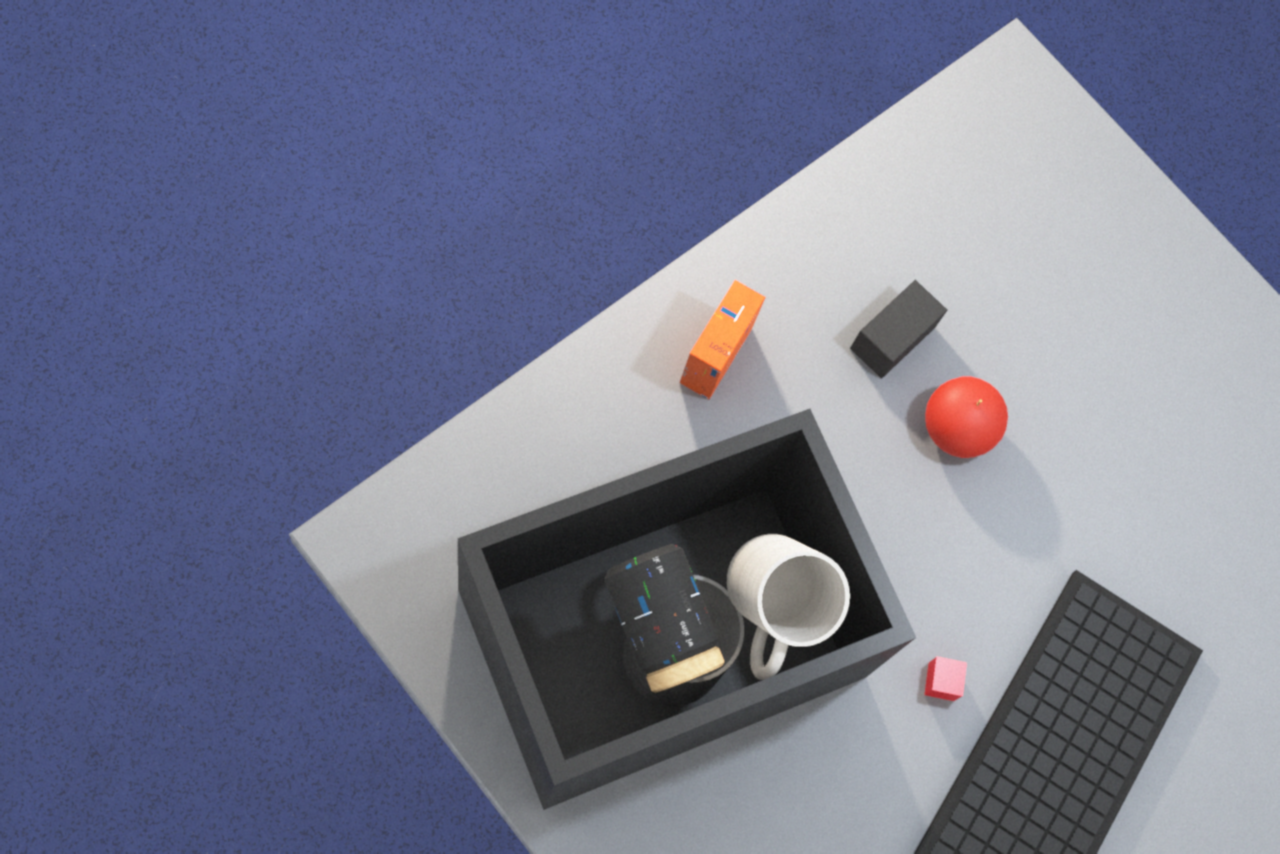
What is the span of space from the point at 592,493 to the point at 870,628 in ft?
0.825

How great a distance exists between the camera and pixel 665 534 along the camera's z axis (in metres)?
1.466

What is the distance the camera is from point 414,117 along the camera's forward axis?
7.519 feet

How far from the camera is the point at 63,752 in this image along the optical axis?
1.974 m

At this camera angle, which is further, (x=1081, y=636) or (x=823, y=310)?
(x=823, y=310)

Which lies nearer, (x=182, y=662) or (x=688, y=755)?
(x=688, y=755)

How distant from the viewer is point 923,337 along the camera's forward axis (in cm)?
154.0

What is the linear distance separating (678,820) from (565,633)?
0.600 ft

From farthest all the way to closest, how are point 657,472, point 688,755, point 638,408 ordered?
point 638,408 → point 688,755 → point 657,472

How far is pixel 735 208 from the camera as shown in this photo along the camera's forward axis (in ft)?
7.535

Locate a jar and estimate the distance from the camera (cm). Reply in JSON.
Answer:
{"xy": [664, 617], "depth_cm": 125.4}

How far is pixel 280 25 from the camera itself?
2317 millimetres

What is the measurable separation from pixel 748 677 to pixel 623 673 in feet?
0.353

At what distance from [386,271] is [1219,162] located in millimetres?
1195

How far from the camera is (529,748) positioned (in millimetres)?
1309

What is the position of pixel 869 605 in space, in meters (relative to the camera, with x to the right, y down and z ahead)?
(0.182, 0.141, 1.322)

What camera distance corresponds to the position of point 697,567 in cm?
145.9

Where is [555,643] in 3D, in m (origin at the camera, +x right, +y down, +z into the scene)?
(-0.072, 0.185, 1.425)

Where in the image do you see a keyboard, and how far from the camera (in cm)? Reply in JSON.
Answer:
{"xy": [1067, 731], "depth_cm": 143.0}
